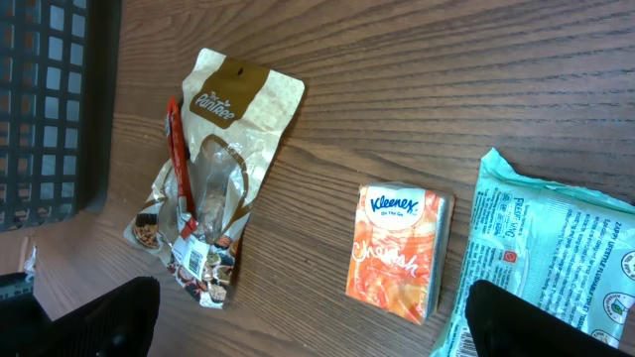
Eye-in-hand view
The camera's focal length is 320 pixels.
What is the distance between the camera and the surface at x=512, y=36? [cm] approximately 17.3 cm
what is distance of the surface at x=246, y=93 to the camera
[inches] approximately 11.0 in
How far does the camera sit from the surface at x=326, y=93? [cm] approximately 24.5 cm
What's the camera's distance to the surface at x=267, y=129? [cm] approximately 25.7 cm
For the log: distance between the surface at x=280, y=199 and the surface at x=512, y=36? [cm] approximately 19.4 cm
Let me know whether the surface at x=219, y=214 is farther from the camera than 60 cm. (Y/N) N
